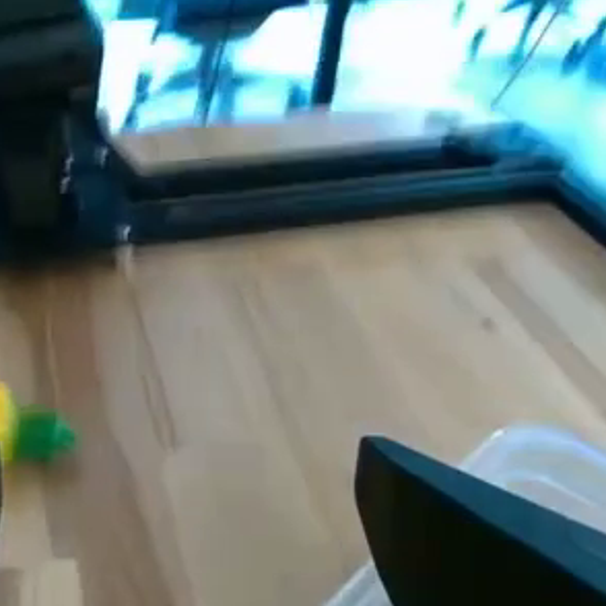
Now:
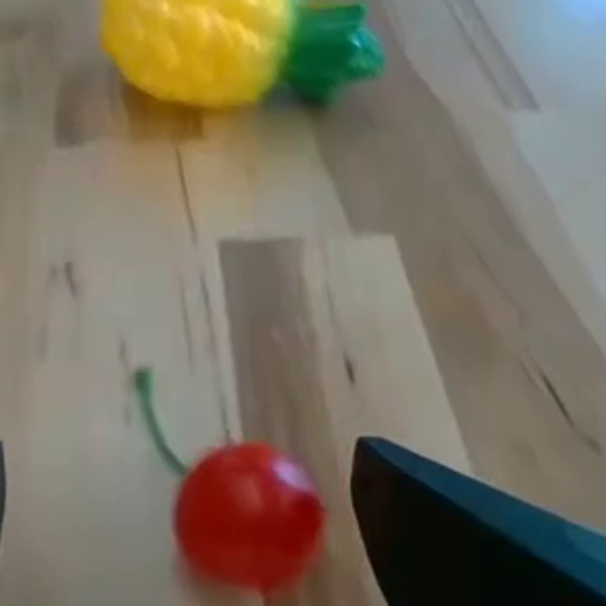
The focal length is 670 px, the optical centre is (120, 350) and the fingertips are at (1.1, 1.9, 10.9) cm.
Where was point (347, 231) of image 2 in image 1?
[49, 558]
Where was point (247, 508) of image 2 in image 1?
out of view
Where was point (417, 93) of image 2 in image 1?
[108, 445]
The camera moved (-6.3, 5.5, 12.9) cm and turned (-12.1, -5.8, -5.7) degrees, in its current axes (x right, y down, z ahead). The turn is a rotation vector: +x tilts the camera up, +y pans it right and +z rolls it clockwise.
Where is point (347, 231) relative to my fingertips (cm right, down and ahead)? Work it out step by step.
Match in image 1: (49, 558)
Lens distortion: small
With the camera's turn undone = (49, 558) rotated by (12.1, 5.8, 5.7) degrees = (106, 405)
Parallax in x = 106 - 347 = -241 px
Pixels from centre = 106 - 120 = -14 px
Depth = (focal length · move right - pixels from centre · move ahead) / parallax = (670 · (-6.3) - (-14) · 12.9) / (-241) = (-4221 - (-180.6)) / (-241) = -4040.4 / (-241) = 16.8 cm
Right of the camera = (x - centre x) · depth / focal length = (347 - 120) · 16.8 / 670 = 5.7 cm
Down from the camera = (y - centre y) · depth / focal length = (231 - 350) · 16.8 / 670 = -3.0 cm
Offset = (right, down, depth) - fingertips = (5.7, -3.0, 16.8) - (1.1, 1.9, 10.9) = (4.6, -4.9, 5.9) cm
Between the fingers? no
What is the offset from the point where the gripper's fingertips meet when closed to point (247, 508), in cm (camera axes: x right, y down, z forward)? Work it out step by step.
Match in image 1: out of view, so can't triangulate
Depth by eye ≈ 11.2 cm
Right of the camera = (x - centre x) · depth / focal length = (247 - 120) · 11.2 / 670 = 2.1 cm
Down from the camera = (y - centre y) · depth / focal length = (508 - 350) · 11.2 / 670 = 2.6 cm
Offset = (right, down, depth) - fingertips = (2.1, 2.6, 11.2) - (1.1, 1.9, 10.9) = (1.0, 0.7, 0.3) cm
Between the fingers? yes
